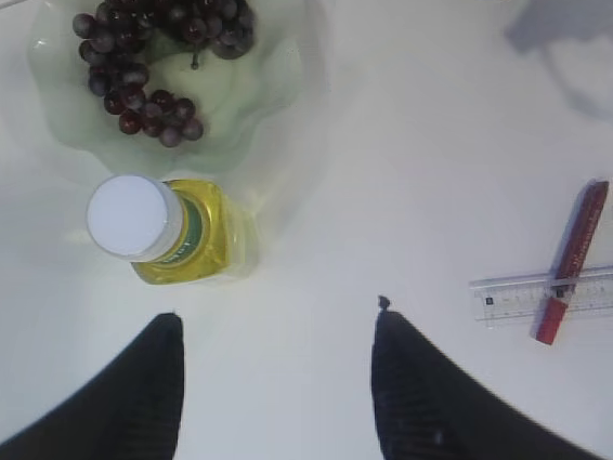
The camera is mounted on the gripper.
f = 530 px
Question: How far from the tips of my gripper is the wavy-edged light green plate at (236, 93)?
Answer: 36.6 cm

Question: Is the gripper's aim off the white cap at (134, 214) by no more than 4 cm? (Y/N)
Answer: N

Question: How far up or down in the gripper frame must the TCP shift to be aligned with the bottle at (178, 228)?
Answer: down: 2.6 cm

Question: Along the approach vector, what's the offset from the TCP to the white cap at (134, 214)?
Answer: 12.3 cm

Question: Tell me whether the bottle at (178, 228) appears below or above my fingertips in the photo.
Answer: above

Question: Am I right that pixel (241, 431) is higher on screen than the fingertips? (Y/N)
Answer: N

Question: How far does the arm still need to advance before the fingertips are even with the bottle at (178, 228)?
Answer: 13.3 cm

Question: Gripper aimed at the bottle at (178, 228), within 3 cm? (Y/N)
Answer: N

